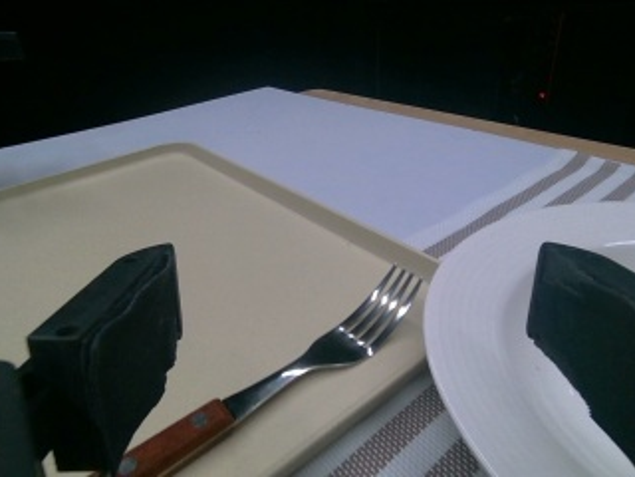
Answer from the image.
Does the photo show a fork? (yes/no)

Yes

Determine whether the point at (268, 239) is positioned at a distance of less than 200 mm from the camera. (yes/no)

No

